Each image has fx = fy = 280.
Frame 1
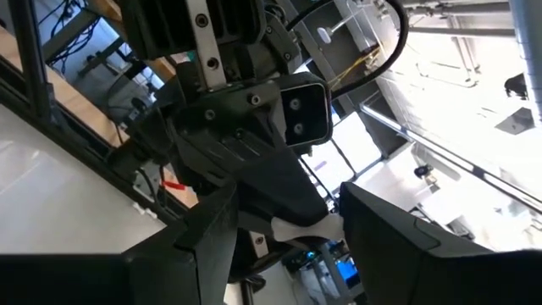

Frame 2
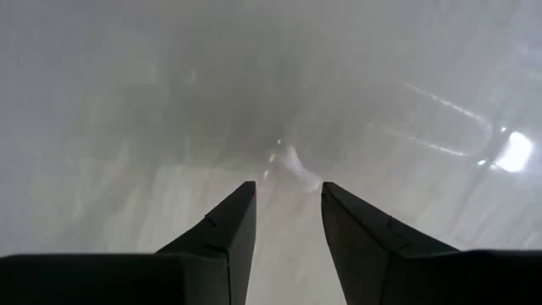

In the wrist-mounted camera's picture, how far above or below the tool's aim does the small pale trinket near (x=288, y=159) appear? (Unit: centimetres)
0.8 up
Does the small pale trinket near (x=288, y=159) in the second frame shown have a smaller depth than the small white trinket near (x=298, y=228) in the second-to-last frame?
No
